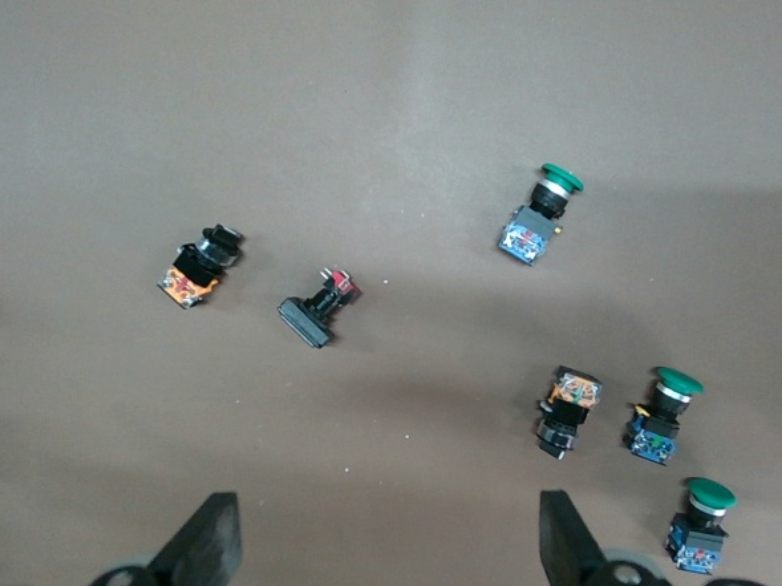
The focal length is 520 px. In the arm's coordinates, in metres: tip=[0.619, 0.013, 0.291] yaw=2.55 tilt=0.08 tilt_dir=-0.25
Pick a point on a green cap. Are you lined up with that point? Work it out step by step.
Green cap: pixel (555, 173)
Going straight down, the gripper lands at: (431, 339)
Error right in the picture ≈ 0.100 m
Error up in the picture ≈ 0.138 m
Picture right, in the arm's axes = (cos(yaw), sin(yaw)) = (cos(2.55), sin(2.55)) = (-0.830, 0.558)
Picture up, in the arm's axes = (-sin(yaw), cos(yaw)) = (-0.558, -0.830)
Move = error right × picture right + error up × picture up = 0.100 × (-0.830, 0.558) + 0.138 × (-0.558, -0.830) = (-0.160, -0.059) m
New position = tip + move = (0.619, 0.013) + (-0.160, -0.059) = (0.459, -0.046) m
Length of the move = √((-0.160)² + (-0.059)²) = 0.171 m
Lined up (within 0.02 m)? 0.171 ≥ 0.02, so no
